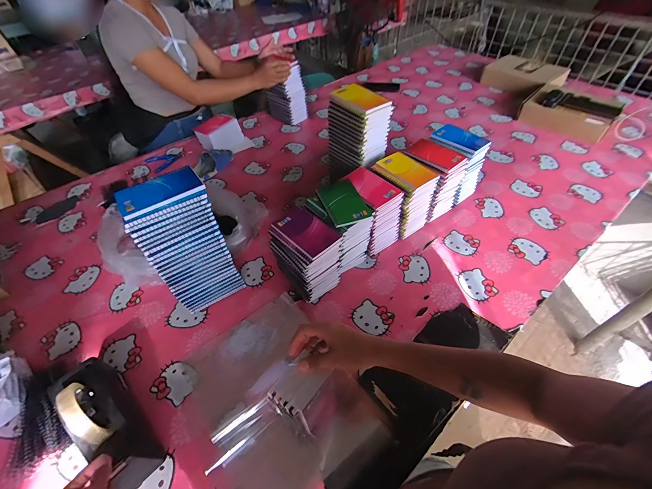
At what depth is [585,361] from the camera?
156.2 centimetres

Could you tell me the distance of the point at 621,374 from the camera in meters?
1.516

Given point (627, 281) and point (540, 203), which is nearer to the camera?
point (540, 203)

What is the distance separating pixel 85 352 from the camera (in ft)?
2.070

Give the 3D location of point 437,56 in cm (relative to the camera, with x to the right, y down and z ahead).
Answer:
(70.9, -119.9, 193.9)

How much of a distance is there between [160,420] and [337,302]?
0.397 m

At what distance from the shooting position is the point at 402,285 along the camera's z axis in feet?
2.326

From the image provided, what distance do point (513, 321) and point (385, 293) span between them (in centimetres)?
27.1

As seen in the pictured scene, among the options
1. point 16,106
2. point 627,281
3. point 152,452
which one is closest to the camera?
point 152,452

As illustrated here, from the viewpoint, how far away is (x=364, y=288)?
0.705 metres

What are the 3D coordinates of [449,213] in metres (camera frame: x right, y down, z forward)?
(0.351, -0.089, 0.866)

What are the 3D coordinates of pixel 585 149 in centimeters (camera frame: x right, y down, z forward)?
(93.2, -33.9, 108.9)

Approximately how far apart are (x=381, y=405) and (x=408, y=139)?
3.019 ft

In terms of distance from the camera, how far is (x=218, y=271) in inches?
25.57

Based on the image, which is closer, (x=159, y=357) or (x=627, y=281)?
(x=159, y=357)

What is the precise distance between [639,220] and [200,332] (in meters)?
2.240

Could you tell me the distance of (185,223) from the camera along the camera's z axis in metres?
0.539

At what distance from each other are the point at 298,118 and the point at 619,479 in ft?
4.161

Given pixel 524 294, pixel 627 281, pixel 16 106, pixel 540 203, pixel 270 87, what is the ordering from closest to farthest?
pixel 524 294, pixel 540 203, pixel 270 87, pixel 16 106, pixel 627 281

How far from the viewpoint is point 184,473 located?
488mm

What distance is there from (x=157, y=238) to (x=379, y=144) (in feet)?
1.864

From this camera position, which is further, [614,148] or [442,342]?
[614,148]

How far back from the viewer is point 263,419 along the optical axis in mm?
531
